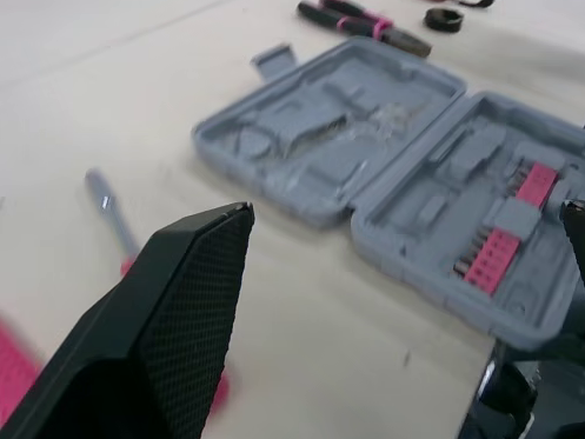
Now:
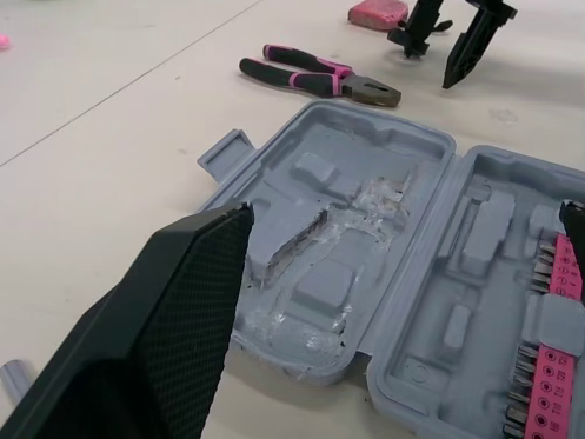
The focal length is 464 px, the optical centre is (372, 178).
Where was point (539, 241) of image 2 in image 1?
[518, 167]
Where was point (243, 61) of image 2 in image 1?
[301, 4]
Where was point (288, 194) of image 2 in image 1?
[318, 101]
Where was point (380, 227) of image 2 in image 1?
[389, 138]
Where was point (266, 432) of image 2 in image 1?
[269, 250]
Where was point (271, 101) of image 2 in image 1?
[319, 37]
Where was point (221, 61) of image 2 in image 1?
[283, 3]
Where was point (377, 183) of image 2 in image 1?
[393, 106]
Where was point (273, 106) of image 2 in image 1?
[320, 42]
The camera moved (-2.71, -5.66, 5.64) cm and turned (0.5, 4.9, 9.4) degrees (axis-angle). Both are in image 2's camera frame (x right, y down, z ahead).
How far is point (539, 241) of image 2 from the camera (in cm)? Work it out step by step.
In image 1: (518, 167)
Lens distortion: small
Corrected for the turn = (518, 167) rotated by (-0.5, -4.9, -9.4) degrees = (472, 151)
Parallax in y = 151 − 241 = -90 px
Pixels from centre = 151 − 178 = -27 px
Depth = (focal length × move down − pixels from centre × move ahead) / parallax = (464 × (-5.66) − (-27) × 5.64) / (-90) = (-2626.24 − (-152.28)) / (-90) = -2473.96 / (-90) = 27.5 cm
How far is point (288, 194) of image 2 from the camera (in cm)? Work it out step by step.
In image 1: (318, 101)
Lens distortion: small
Corrected for the turn = (318, 101) rotated by (-0.5, -4.9, -9.4) degrees = (266, 117)
Parallax in y = 117 − 194 = -77 px
Pixels from centre = 117 − 178 = -61 px
Depth = (focal length × move down − pixels from centre × move ahead) / parallax = (464 × (-5.66) − (-61) × 5.64) / (-77) = (-2626.24 − (-344.04)) / (-77) = -2282.2 / (-77) = 29.6 cm
